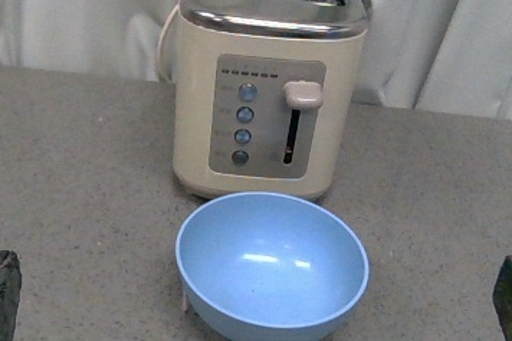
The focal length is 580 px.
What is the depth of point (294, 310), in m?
0.43
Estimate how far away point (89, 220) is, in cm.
50.7
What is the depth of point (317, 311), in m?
0.42
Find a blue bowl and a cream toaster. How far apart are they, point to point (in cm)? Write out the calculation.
Blue bowl: at (275, 269), depth ~ 46.1 cm
Cream toaster: at (265, 28), depth ~ 43.1 cm
Offset across the image ~ 18.7 cm
Depth offset = 46.1 - 43.1 = 3.0 cm
Distance = sqrt(offset across the image**2 + depth offset**2) = sqrt(18.7**2 + 3.0**2) = 18.9 cm
